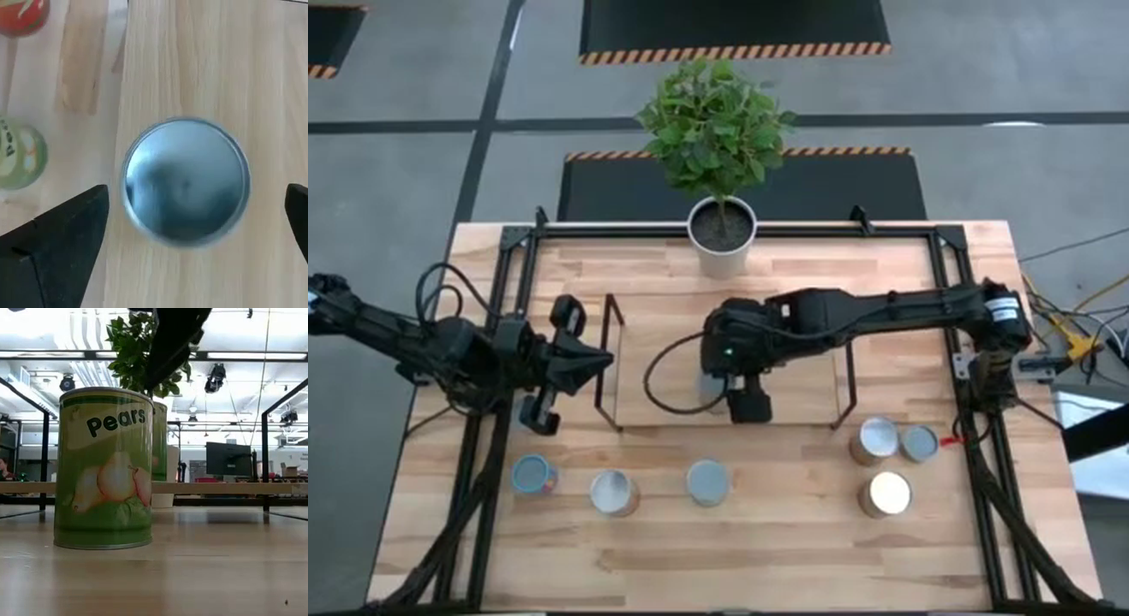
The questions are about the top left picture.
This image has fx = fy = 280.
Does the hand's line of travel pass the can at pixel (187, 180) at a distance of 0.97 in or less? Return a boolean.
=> True
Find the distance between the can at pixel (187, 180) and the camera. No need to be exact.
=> 6 in.
